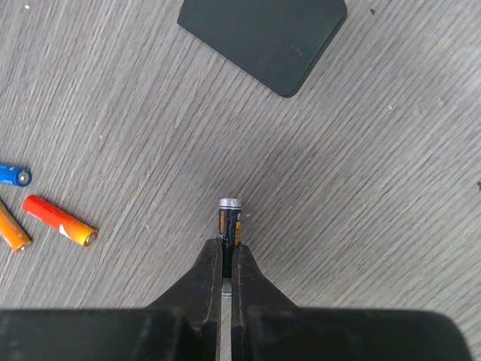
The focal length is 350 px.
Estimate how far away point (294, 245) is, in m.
0.149
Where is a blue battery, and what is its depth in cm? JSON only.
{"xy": [18, 176], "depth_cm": 18.1}
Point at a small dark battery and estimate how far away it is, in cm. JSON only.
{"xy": [230, 207], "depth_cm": 14.4}
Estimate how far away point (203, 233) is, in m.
0.162
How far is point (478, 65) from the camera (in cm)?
11.3
